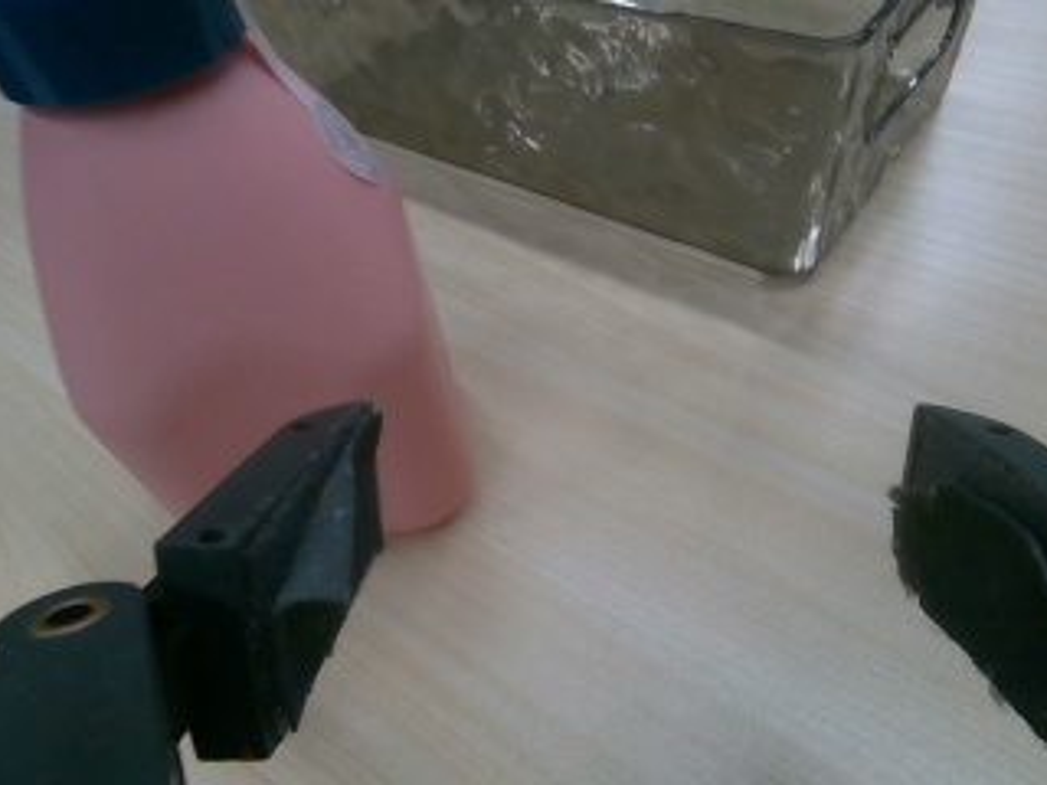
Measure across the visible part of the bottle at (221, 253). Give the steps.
Actual size ≈ 6.2 cm
Endpoints: (47, 309), (396, 197)
Apparent size = √((396 - 47)² + (309 - 197)²) = 367 px
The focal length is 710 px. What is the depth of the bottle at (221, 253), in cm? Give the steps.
Distance from the camera = focal length × actual size / apparent size = 710 × 6.2 / 367 = 12.0 cm
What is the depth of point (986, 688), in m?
0.146
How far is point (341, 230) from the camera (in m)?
0.122
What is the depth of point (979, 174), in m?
0.258
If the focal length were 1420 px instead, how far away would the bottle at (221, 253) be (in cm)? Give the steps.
Distance from the camera = focal length × actual size / apparent size = 1420 × 6.2 / 367 = 24.0 cm
